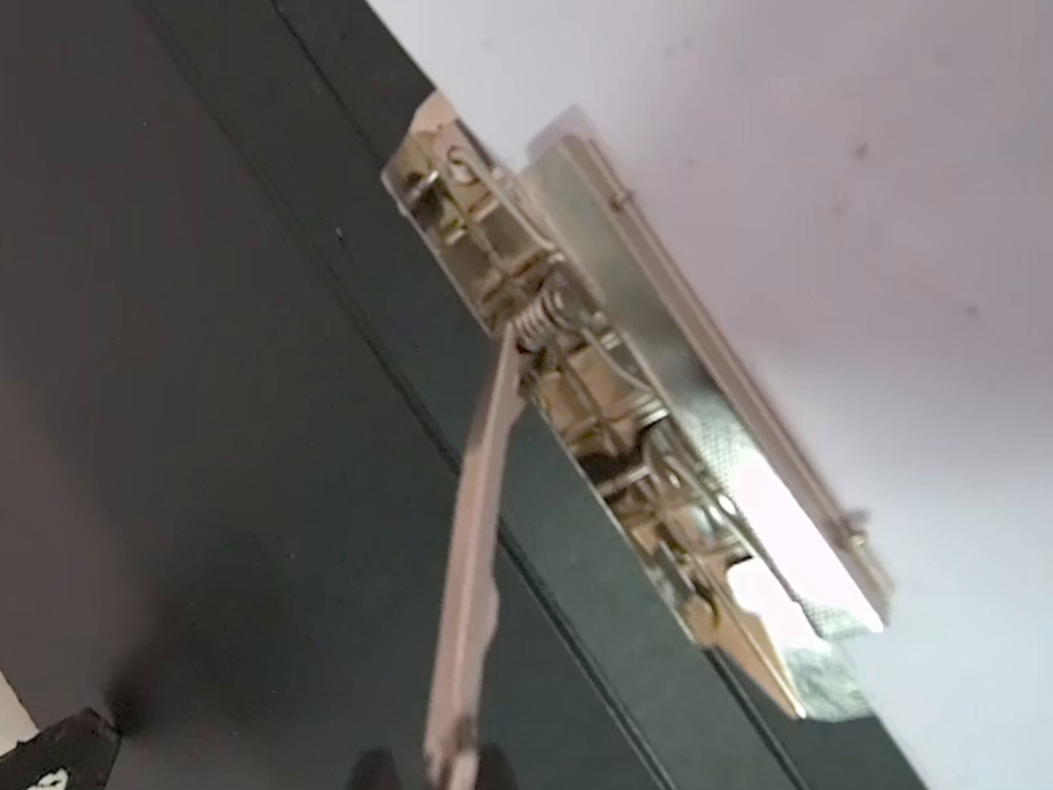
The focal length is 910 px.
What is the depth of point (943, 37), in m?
0.09
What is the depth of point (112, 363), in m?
0.19
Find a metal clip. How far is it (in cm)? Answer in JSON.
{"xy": [654, 407], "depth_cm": 12.2}
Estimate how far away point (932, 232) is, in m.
0.10
